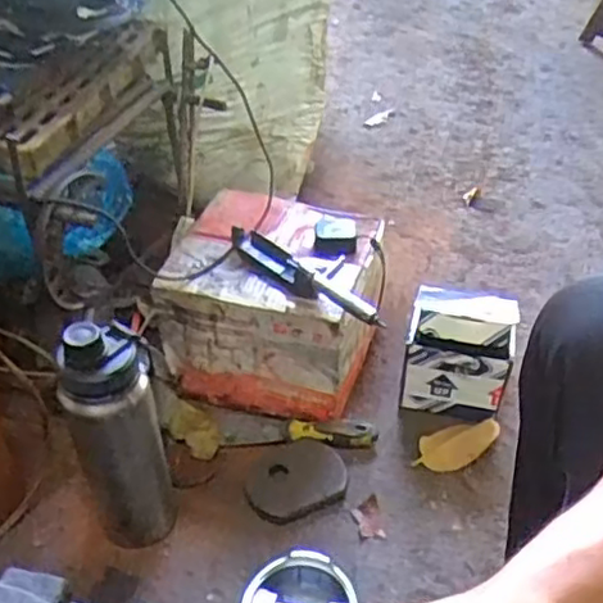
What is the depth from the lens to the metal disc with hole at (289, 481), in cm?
87.6
